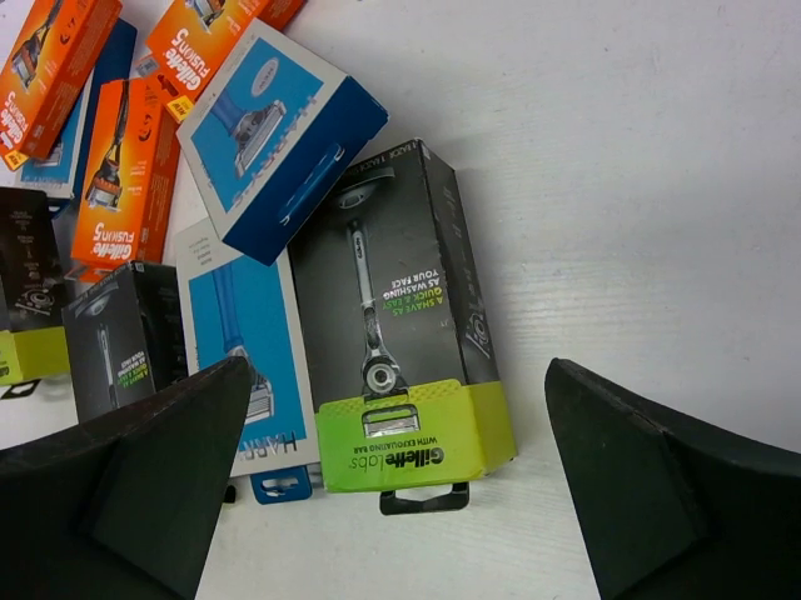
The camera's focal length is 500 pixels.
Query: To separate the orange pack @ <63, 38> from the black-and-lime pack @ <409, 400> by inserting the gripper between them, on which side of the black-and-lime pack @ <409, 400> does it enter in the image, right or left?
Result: left
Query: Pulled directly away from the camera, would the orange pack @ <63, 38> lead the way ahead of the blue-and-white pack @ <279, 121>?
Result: yes
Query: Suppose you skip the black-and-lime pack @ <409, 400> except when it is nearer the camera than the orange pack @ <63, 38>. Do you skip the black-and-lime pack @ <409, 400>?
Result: no
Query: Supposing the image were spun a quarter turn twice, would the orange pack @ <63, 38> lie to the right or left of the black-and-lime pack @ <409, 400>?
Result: right
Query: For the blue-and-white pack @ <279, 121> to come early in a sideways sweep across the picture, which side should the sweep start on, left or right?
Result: left
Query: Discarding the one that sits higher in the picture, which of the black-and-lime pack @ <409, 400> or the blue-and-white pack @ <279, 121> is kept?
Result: the black-and-lime pack
